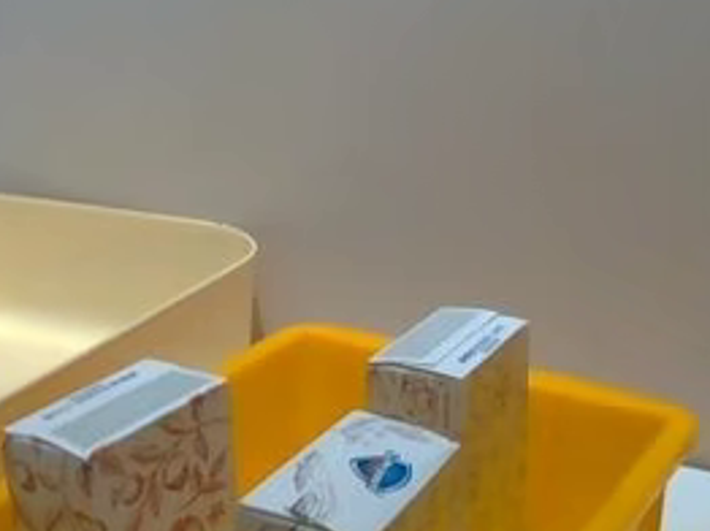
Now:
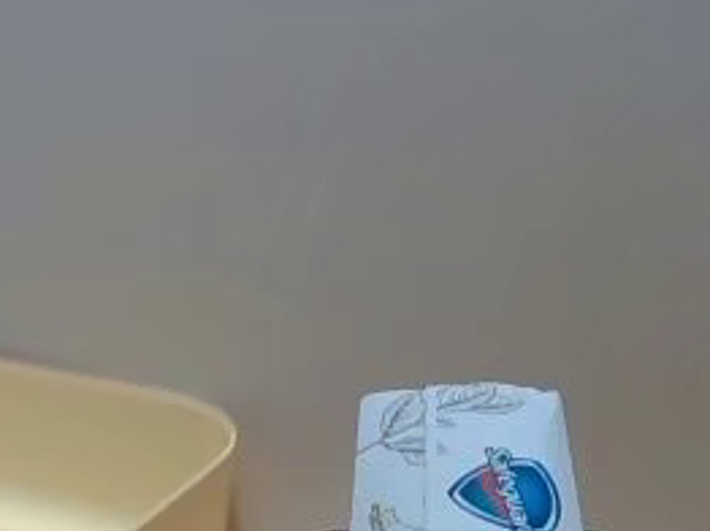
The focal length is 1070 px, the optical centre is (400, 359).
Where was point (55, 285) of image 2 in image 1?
[99, 131]
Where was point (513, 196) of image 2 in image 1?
[479, 23]
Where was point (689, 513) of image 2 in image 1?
[634, 292]
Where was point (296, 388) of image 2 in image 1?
[305, 207]
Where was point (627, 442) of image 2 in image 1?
[580, 233]
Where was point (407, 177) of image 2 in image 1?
[391, 12]
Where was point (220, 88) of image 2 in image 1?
out of view
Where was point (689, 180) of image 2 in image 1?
out of view
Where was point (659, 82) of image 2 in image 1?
out of view
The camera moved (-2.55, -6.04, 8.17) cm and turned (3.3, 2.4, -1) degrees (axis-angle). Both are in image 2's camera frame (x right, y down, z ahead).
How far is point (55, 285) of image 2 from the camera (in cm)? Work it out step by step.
In image 1: (99, 131)
Lens distortion: small
Without the rotation = (99, 131) rotated by (-3.3, -2.4, 1) degrees = (57, 187)
Parallax in y = 187 - 285 = -98 px
Pixels from centre = 187 - 359 = -172 px
Depth = (focal length * move down - pixels from centre * move ahead) / parallax = (1070 * (-6.04) - (-172) * 8.17) / (-98) = (-6462.8 - (-1405.24)) / (-98) = -5057.56 / (-98) = 51.6 cm
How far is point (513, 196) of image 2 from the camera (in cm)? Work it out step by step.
In image 1: (479, 23)
Lens distortion: small
Without the rotation = (479, 23) rotated by (-3.3, -2.4, 1) degrees = (438, 91)
Parallax in y = 91 - 196 = -105 px
Pixels from centre = 91 - 359 = -268 px
Depth = (focal length * move down - pixels from centre * move ahead) / parallax = (1070 * (-6.04) - (-268) * 8.17) / (-105) = (-6462.8 - (-2189.56)) / (-105) = -4273.24 / (-105) = 40.7 cm
